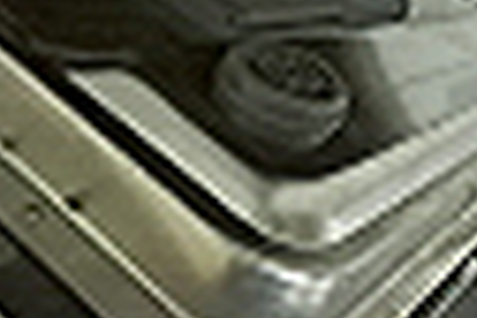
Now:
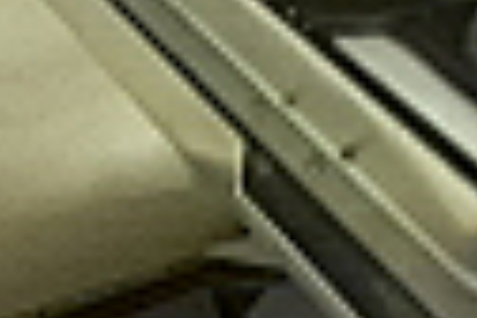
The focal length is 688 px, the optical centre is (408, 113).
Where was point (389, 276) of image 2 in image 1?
out of view
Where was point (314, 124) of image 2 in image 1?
[35, 169]
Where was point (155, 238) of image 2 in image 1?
out of view
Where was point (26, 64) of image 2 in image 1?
out of view
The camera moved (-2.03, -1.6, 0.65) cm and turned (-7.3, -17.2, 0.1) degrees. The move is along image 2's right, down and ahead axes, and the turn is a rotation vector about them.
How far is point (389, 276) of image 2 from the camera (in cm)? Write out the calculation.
Match in image 1: out of view, so can't triangulate
Depth by eye ≈ 26.2 cm
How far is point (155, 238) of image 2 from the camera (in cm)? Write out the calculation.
Match in image 1: out of view, so can't triangulate
Depth by eye ≈ 90.4 cm
